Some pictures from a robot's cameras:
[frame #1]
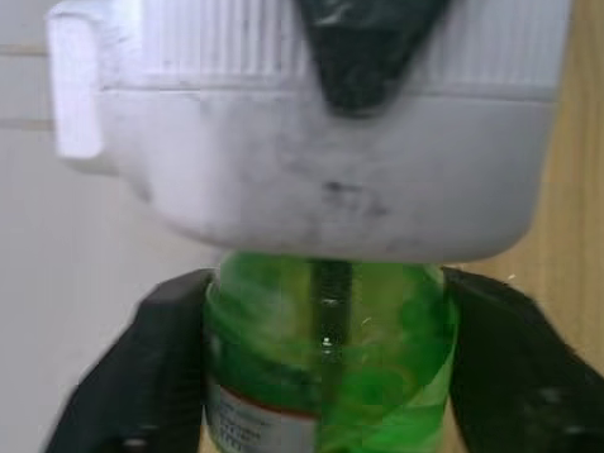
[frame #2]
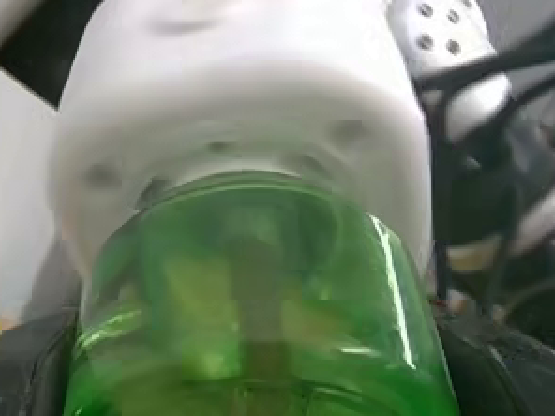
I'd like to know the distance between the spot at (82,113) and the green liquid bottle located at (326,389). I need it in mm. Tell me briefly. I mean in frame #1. Around 50mm.
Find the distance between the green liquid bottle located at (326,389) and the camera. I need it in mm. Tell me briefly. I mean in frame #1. The depth is 70mm.
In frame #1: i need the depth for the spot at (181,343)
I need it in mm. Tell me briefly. It's about 70mm away.
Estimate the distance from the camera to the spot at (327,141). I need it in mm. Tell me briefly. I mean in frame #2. Its depth is about 94mm.
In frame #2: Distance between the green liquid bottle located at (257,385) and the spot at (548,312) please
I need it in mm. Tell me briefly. That's roughly 242mm.
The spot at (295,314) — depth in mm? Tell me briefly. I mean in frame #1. Approximately 72mm.
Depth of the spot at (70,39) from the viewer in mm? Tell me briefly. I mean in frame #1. The depth is 61mm.
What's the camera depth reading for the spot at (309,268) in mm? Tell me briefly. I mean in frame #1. 70mm.
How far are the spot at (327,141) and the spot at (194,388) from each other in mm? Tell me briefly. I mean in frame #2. roughly 38mm
